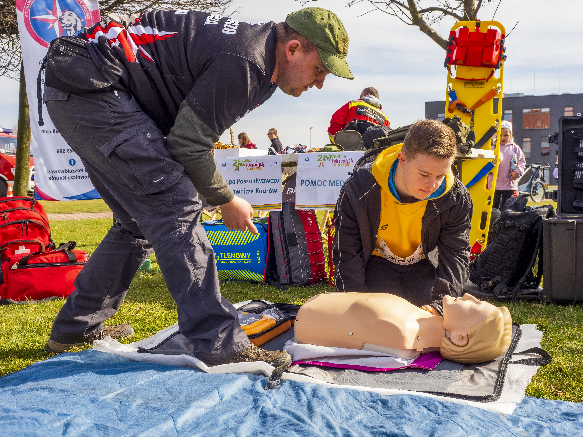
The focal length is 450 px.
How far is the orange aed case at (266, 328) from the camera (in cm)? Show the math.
Endpoints: (240, 326), (293, 316)
Physical size ~ 29.8 cm
Size in the image = sqrt((293 - 240)**2 + (326 - 316)**2) = 54 px
Depth = focal length * physical size / size in the image = 450 * 29.8 / 54 = 248.3 cm
